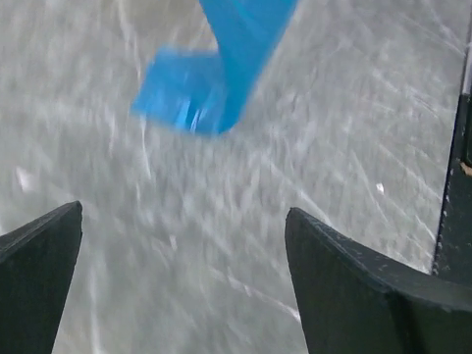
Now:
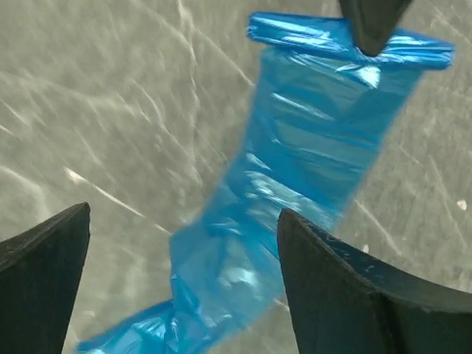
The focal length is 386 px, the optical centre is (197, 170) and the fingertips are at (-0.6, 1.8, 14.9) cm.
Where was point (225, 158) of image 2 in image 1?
[177, 156]
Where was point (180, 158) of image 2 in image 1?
[133, 157]
